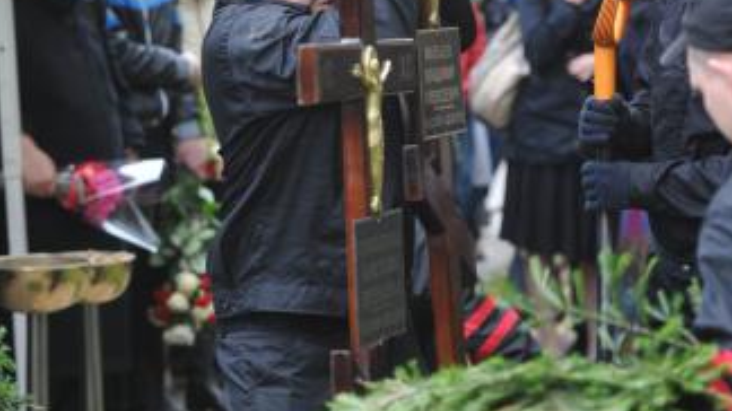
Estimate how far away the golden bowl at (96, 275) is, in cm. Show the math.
Edges: (67, 257), (134, 257)
Physical size ≈ 22.9 cm
Size in the image = 134 - 67 = 67 px
Focal length ≈ 2170 px
Distance from the camera = focal length * physical size / size in the image = 2170 * 22.9 / 67 = 741.7 cm
